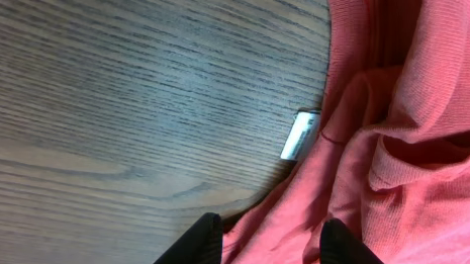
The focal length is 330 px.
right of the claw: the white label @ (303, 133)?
yes
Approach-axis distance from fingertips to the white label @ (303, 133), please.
70 millimetres
